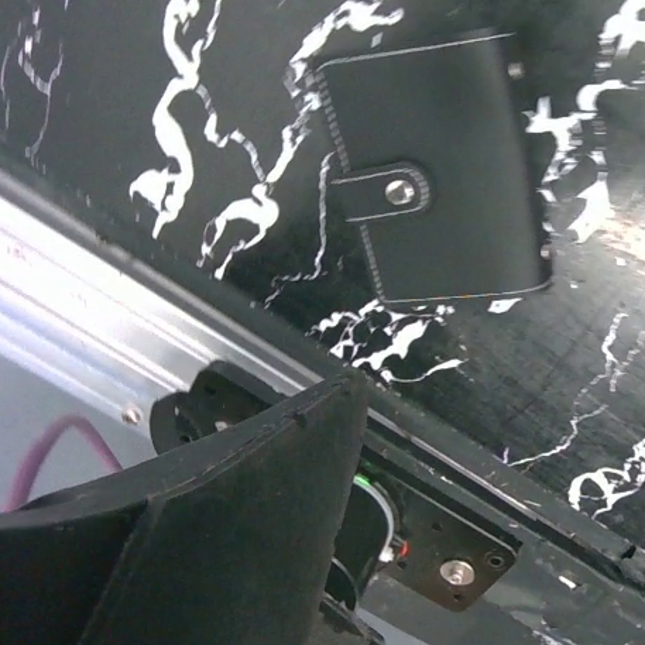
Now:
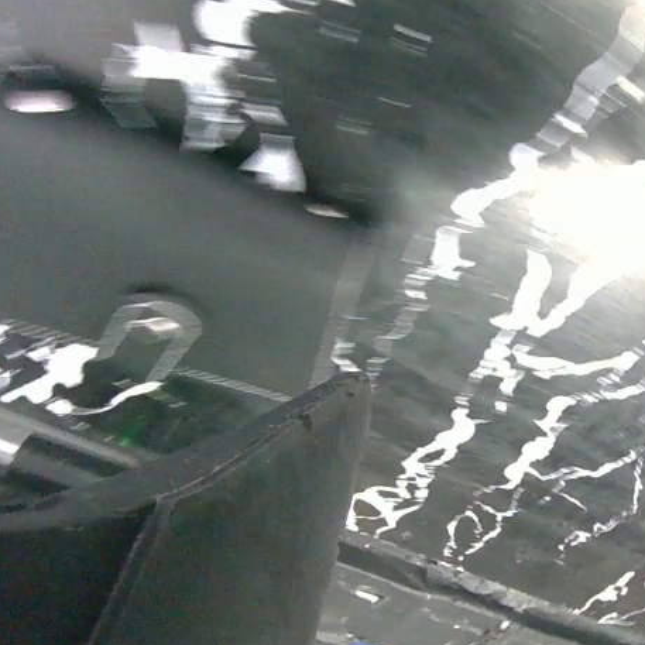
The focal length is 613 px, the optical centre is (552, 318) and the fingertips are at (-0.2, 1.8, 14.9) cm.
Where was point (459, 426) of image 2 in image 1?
out of view
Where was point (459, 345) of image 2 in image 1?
out of view
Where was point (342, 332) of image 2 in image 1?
[614, 327]
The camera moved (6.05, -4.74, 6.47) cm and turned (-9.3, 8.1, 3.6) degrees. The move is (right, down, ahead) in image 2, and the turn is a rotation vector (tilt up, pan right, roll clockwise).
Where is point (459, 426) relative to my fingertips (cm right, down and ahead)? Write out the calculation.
In image 1: out of view, so can't triangulate
Estimated depth ≈ 24.4 cm
Right of the camera = (x - centre x) * depth / focal length = (459 - 552) * 24.4 / 613 = -3.7 cm
Down from the camera = (y - centre y) * depth / focal length = (426 - 318) * 24.4 / 613 = 4.3 cm
Offset = (right, down, depth) - fingertips = (-3.7, 4.3, 24.4) - (-0.2, 1.8, 14.9) = (-3.5, 2.5, 9.5) cm
If I closed now, would that point be between the fingertips? no
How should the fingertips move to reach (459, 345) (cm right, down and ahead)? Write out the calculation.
In image 1: out of view, so can't triangulate
Estimated depth ≈ 22.0 cm
Right of the camera = (x - centre x) * depth / focal length = (459 - 552) * 22.0 / 613 = -3.3 cm
Down from the camera = (y - centre y) * depth / focal length = (345 - 318) * 22.0 / 613 = 1.0 cm
Offset = (right, down, depth) - fingertips = (-3.3, 1.0, 22.0) - (-0.2, 1.8, 14.9) = (-3.1, -0.8, 7.1) cm
If I closed now, would that point be between the fingertips? no
